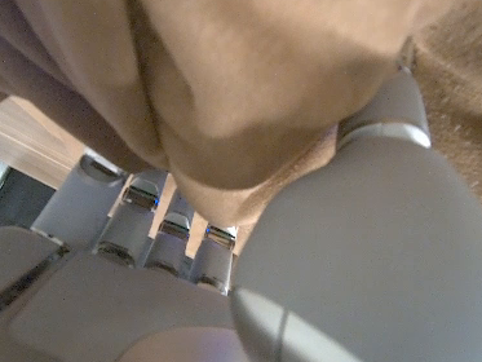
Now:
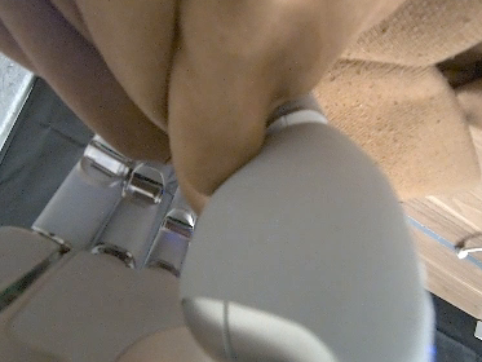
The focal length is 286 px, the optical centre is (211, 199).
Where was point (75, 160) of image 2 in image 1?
hidden
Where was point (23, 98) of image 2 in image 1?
out of view
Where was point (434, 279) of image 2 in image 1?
out of view
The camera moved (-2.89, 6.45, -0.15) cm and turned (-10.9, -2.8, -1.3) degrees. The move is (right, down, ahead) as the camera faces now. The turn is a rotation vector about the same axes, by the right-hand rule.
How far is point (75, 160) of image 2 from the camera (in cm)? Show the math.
Match in image 1: hidden, so can't triangulate
Depth by eye ~ 68.4 cm
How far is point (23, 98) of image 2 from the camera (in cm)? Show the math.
Match in image 1: out of view, so can't triangulate
Depth by eye ~ 60.6 cm
